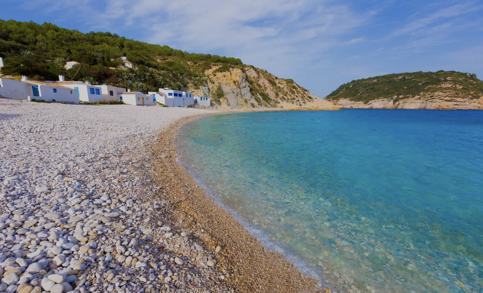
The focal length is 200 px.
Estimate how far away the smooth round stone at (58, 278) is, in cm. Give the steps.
Opposite edges: (47, 277), (66, 277)
Actual size ≈ 23.2 cm
Size in the image = 66 − 47 = 19 px
Depth = focal length × actual size / size in the image = 200 × 23.2 / 19 = 244.2 cm
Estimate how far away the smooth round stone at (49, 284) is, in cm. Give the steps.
Opposite edges: (42, 279), (51, 286)
Actual size ≈ 14.9 cm
Size in the image = √((51 − 42)² + (286 − 279)²) = 11 px
Depth = focal length × actual size / size in the image = 200 × 14.9 / 11 = 270.9 cm
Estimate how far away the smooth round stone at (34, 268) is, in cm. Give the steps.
Opposite edges: (26, 268), (42, 268)
Actual size ≈ 20.0 cm
Size in the image = 42 − 26 = 16 px
Depth = focal length × actual size / size in the image = 200 × 20.0 / 16 = 250.0 cm
